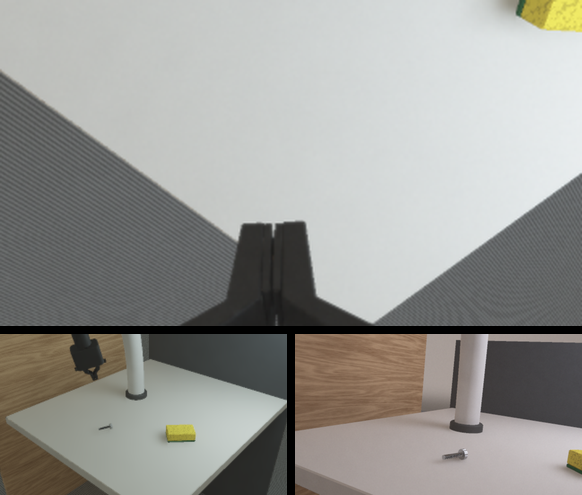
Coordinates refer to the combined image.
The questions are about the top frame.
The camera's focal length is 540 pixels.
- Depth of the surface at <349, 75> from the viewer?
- I'd estimate 372 mm.
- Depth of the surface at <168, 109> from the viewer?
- I'd estimate 358 mm.
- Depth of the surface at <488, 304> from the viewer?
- I'd estimate 1729 mm.
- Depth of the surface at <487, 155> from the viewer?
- I'd estimate 438 mm.
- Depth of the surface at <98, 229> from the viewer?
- I'd estimate 1246 mm.
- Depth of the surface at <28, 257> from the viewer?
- I'd estimate 1247 mm.
